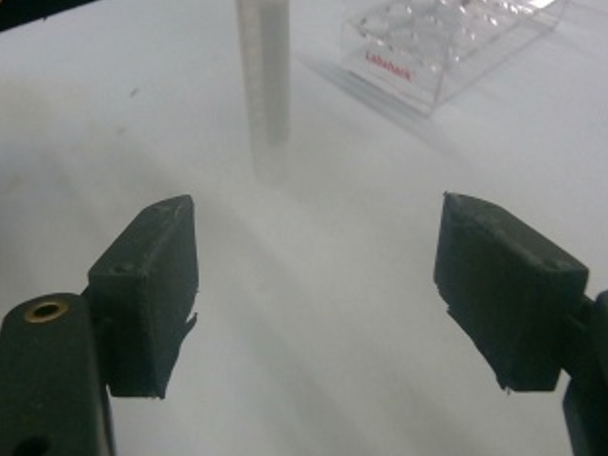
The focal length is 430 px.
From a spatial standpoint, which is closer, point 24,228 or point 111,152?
point 24,228

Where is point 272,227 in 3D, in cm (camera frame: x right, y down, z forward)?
(-1.6, -0.1, 22.0)

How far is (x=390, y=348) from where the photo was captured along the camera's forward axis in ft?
0.59

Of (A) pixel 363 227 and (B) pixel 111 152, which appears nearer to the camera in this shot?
(A) pixel 363 227

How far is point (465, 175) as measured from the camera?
9.44 inches

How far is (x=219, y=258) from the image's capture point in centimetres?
20.8

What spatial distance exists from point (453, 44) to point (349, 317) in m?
0.16

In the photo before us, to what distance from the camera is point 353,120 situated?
0.27m

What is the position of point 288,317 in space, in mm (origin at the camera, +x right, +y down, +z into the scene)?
(-7, 40, 189)

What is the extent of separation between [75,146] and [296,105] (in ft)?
0.46

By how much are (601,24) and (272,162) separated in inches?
11.14

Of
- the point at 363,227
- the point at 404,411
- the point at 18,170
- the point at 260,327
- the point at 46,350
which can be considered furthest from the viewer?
the point at 18,170

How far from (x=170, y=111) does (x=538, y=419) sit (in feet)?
0.85

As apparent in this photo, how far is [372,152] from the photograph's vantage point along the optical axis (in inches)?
9.92

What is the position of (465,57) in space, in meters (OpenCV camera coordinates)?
(0.096, -0.101, 0.258)

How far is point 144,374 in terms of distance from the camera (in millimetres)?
73

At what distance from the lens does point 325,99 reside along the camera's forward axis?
0.931 ft

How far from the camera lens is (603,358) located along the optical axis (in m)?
0.06

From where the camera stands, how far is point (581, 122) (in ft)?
0.87

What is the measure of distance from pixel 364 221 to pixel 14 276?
0.577 ft

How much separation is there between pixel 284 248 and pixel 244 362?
59 millimetres

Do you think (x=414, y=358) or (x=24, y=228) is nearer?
(x=414, y=358)

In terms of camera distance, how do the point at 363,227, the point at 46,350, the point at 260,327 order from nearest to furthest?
the point at 46,350 < the point at 260,327 < the point at 363,227
